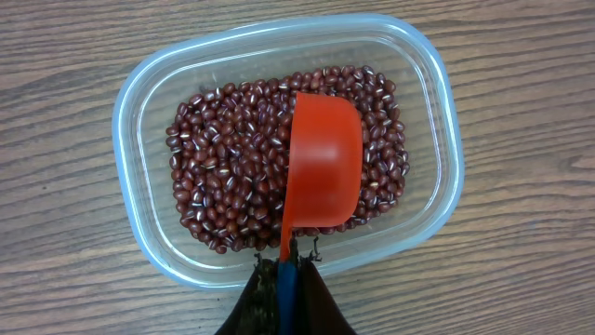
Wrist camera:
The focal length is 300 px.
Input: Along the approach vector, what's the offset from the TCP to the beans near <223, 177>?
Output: 7.3 centimetres more.
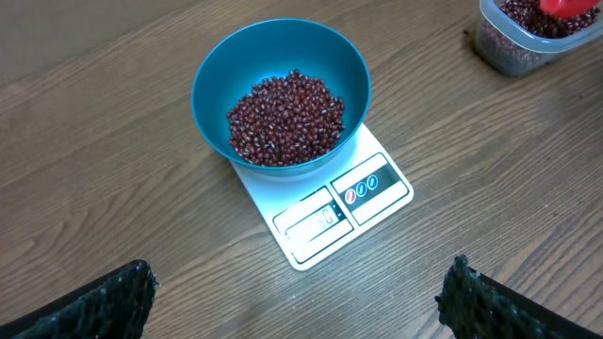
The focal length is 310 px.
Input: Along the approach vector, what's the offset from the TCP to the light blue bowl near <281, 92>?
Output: 27.4 centimetres more.
